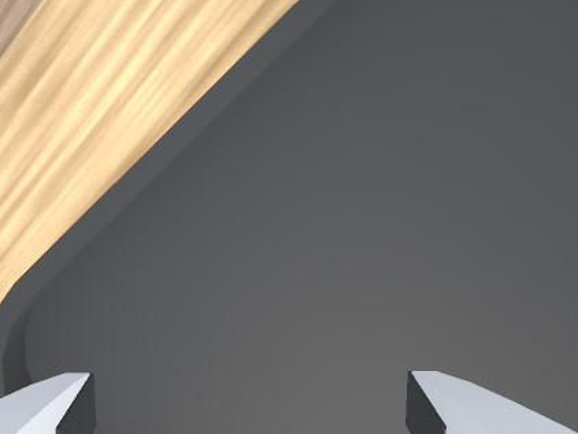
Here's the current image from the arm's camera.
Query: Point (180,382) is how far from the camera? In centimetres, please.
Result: Roughly 18.1 cm from the viewpoint.
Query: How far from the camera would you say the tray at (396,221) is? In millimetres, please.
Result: Somewhere near 172 mm.
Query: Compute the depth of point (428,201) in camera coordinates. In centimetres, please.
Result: I'd estimate 17.2 cm.
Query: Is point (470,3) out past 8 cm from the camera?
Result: yes
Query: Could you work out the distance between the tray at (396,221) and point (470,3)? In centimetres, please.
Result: ~6.8 cm
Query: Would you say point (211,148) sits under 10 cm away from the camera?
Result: no
